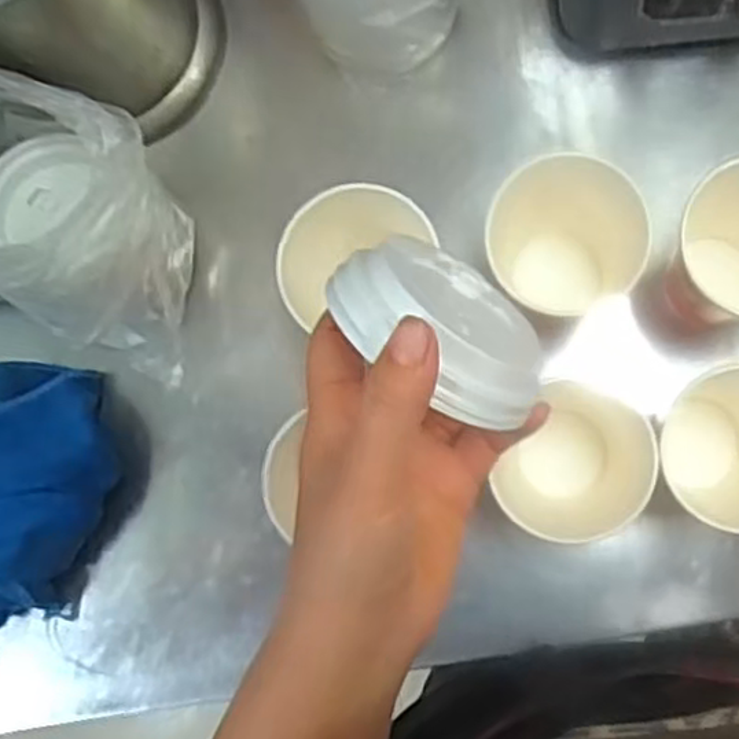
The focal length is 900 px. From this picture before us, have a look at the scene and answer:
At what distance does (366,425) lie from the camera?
0.928ft

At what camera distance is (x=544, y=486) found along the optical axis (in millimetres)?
548

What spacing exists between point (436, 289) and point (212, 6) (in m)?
0.39

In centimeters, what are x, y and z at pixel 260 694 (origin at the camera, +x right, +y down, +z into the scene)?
(-3.6, 11.0, 30.6)

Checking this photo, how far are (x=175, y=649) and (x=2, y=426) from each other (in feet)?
0.58

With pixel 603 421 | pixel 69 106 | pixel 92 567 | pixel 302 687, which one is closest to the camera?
pixel 302 687

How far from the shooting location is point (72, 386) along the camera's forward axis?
585 mm

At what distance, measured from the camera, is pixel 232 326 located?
65.9 cm

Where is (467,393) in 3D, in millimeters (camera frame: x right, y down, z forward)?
(32, 8, 289)

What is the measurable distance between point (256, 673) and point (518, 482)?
0.901 feet

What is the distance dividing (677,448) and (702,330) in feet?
0.28

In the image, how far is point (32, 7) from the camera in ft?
1.61

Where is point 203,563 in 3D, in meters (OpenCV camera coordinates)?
(-0.104, 0.126, 0.591)

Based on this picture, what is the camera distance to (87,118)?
0.49 m

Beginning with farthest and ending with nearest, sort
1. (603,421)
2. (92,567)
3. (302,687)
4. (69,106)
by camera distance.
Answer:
1. (92,567)
2. (603,421)
3. (69,106)
4. (302,687)

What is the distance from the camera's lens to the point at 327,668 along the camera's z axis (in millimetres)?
295

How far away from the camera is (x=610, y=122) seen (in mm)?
575

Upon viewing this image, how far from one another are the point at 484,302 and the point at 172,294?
286 millimetres

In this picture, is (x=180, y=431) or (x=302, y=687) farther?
(x=180, y=431)

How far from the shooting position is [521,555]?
0.56 meters

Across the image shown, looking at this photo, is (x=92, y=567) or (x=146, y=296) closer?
(x=146, y=296)

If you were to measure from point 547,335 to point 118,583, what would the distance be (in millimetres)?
327

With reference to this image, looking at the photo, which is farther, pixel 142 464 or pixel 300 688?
pixel 142 464
